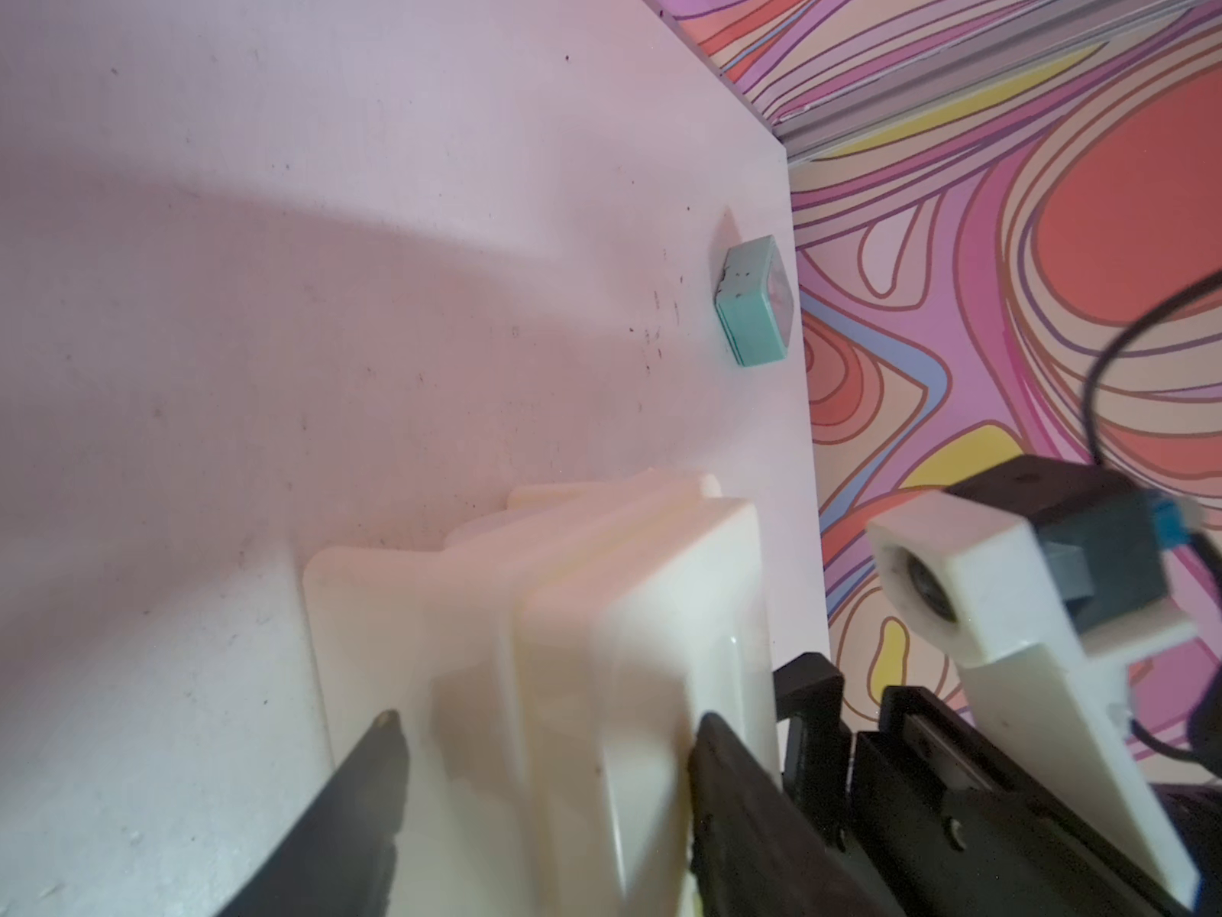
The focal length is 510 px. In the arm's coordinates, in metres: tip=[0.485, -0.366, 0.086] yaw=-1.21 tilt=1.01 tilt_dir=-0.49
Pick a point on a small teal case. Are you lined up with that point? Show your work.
Small teal case: at (754, 294)
Spot straight below the gripper: (541, 739)
Gap right in the picture ≈ 0.245 m
Gap up in the picture ≈ 0.167 m
Picture right, in the arm's axes = (cos(yaw), sin(yaw)) = (cos(-1.21), sin(-1.21)) = (0.353, -0.936)
Picture up, in the arm's axes = (-sin(yaw), cos(yaw)) = (0.936, 0.353)
Move = gap right · picture right + gap up · picture up = 0.245 · (0.353, -0.936) + 0.167 · (0.936, 0.353) = (0.243, -0.170) m
New position = tip + move = (0.485, -0.366) + (0.243, -0.170) = (0.728, -0.536) m
Distance to move = √(0.243² + (-0.170)²) = 0.297 m
Lined up (within 0.02 m)? 0.297 ≥ 0.02, so no
